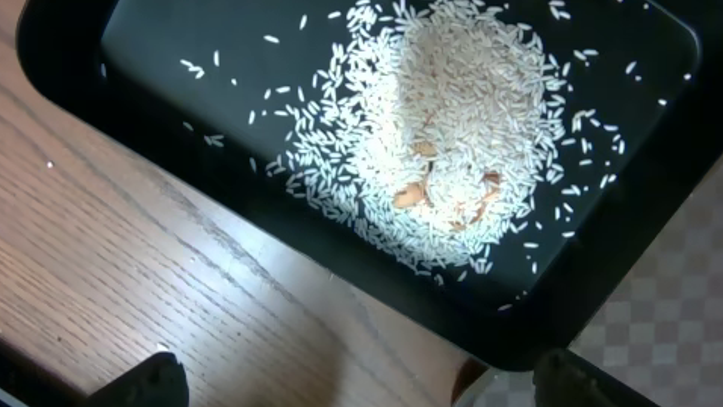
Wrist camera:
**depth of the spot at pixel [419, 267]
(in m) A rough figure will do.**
About 0.25 m

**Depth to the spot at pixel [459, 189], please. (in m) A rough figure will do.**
About 0.24 m

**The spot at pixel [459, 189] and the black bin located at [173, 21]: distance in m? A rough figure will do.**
About 0.16 m

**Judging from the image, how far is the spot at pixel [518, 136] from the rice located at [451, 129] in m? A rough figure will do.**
About 0.03 m

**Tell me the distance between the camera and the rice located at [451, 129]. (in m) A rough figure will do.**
About 0.23 m

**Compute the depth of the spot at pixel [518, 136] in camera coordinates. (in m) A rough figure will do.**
About 0.24 m

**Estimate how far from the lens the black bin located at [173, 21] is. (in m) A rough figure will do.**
About 0.23 m

